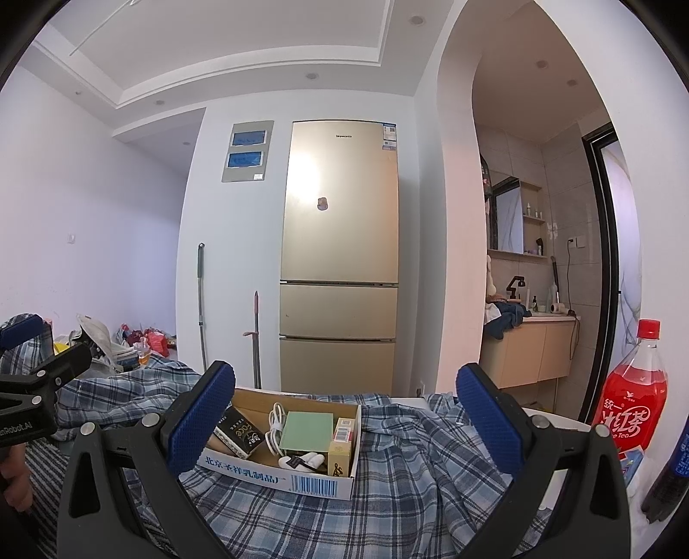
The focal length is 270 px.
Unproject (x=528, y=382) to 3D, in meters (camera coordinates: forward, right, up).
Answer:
(1.249, 1.131, -0.586)

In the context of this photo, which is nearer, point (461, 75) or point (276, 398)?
point (276, 398)

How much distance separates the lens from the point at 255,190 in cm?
165.8

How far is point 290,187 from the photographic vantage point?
114.9 centimetres

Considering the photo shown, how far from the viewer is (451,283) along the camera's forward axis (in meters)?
1.235

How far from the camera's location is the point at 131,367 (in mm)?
469

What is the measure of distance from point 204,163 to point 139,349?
1.872m

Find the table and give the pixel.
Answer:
(556, 424)

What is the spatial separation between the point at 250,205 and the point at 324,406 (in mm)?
1580

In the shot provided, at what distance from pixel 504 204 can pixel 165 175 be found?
154.02 inches

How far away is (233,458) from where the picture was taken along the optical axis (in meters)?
0.228

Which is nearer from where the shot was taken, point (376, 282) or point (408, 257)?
point (376, 282)

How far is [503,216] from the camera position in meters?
1.778

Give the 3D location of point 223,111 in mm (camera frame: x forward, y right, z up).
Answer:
(1645, -981, 1438)

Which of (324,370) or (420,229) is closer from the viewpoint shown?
(324,370)

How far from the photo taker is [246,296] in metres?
1.666

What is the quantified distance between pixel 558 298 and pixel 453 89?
1685 mm

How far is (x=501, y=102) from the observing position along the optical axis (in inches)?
51.95

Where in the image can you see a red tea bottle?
(633, 396)
